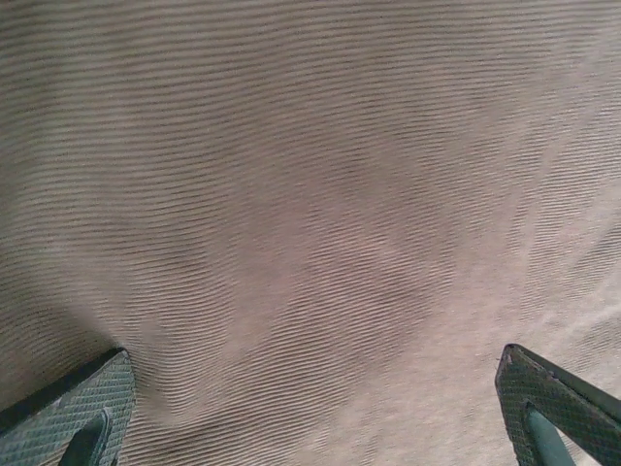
Let me know whether the point located at (x=310, y=194) is farther from the camera than 8 inches.

No

Give the depth of point (x=433, y=333) relative to the camera.

5.0 inches

i need the depth for point (x=178, y=172)

3.2 inches

Please tell me the depth of point (x=506, y=261) as seen from the camera.

4.9 inches

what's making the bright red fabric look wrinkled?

the fabric isn't red, it's a dull brownish grey

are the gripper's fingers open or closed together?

open, spread apart

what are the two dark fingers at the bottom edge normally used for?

they're used for gripping and picking things up.

